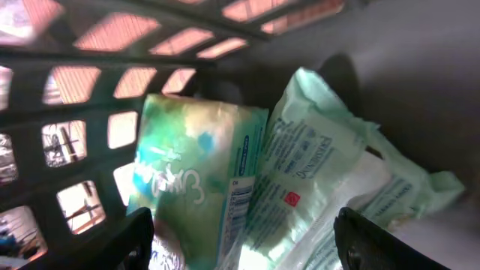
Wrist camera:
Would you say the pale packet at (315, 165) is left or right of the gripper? Right
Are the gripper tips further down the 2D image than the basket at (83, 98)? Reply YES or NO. YES
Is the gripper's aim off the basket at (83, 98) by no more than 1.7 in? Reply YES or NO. NO
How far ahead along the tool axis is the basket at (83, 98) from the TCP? 1.2 cm
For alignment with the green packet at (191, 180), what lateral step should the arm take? Left: 1.7 cm
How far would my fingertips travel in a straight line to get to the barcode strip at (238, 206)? 1.0 cm
